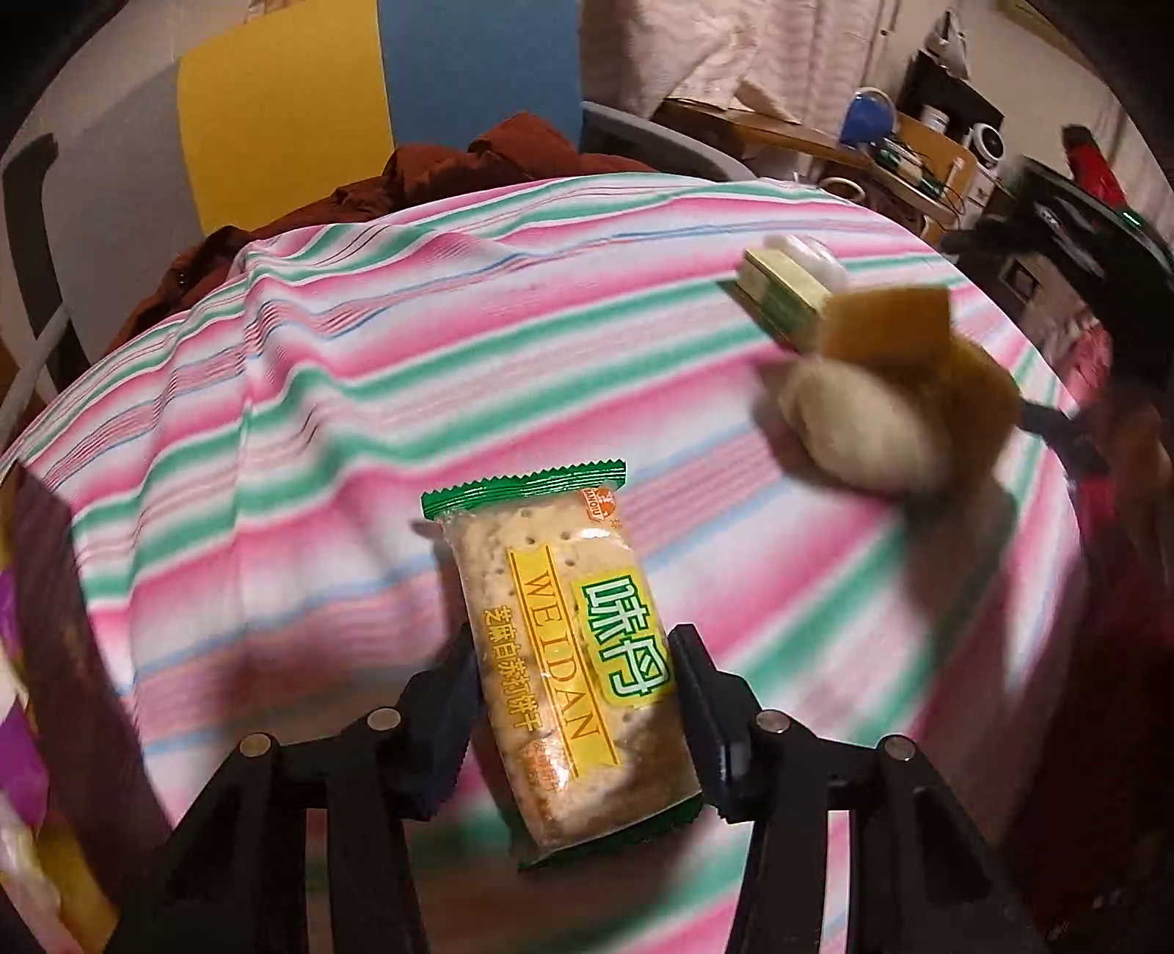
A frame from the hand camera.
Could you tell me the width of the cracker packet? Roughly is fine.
I'd say 45 millimeters.
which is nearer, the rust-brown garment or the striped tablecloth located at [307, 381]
The striped tablecloth, by the look of it.
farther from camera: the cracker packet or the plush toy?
the plush toy
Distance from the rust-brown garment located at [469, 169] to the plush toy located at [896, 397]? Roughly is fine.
It comes to 411 millimeters.
